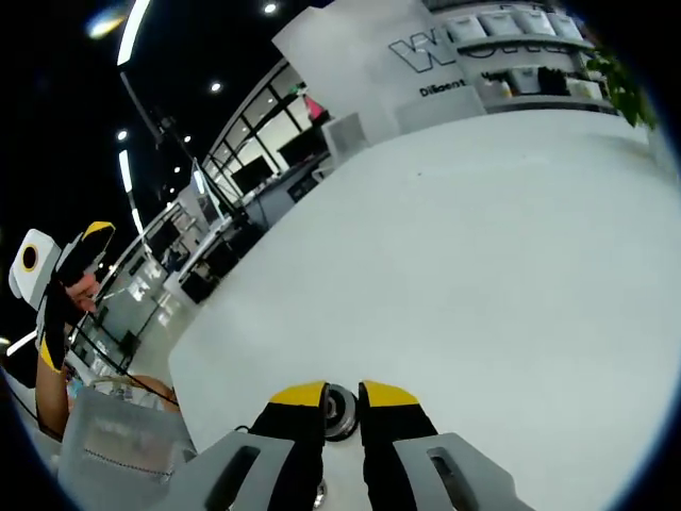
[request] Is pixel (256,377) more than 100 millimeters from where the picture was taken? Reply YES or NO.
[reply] YES
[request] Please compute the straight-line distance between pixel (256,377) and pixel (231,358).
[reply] 81 millimeters
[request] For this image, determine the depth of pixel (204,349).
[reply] 336 millimeters
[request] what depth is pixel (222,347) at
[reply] 308 millimeters
